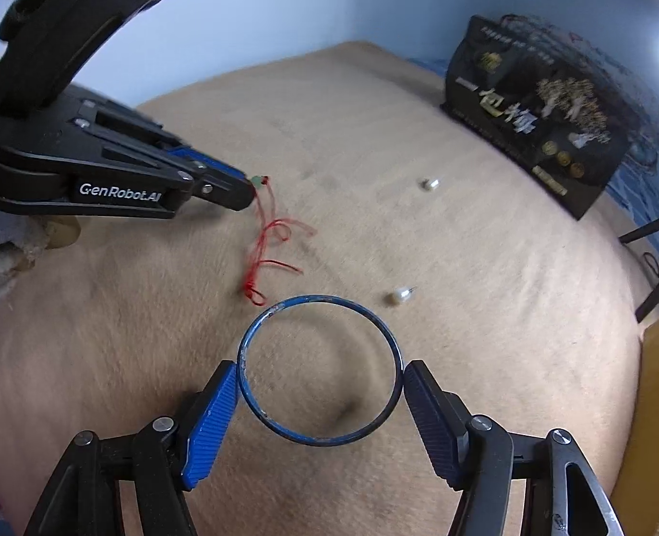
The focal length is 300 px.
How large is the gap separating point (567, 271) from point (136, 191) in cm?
28.8

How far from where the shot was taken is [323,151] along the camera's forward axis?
23.2 cm

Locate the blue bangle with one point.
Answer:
(320,369)

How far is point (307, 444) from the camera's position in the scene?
0.11 metres

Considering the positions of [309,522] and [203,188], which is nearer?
[309,522]

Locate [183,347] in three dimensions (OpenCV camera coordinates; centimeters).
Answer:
(-7.3, 3.9, 13.2)

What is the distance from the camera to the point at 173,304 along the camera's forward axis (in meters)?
0.14

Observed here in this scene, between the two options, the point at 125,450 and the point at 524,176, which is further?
the point at 524,176

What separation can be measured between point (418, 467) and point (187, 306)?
141 millimetres

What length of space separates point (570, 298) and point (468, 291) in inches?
4.16

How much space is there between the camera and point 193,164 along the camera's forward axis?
0.394 ft

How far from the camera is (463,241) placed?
19.0 cm

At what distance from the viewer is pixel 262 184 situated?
0.20 m

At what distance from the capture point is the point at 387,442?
114 millimetres

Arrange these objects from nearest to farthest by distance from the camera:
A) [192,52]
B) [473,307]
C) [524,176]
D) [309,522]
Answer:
[309,522] → [473,307] → [524,176] → [192,52]

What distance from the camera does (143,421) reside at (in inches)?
4.21

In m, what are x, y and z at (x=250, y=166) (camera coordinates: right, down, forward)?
(-0.060, -0.078, 0.212)

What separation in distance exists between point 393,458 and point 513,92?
0.37 metres
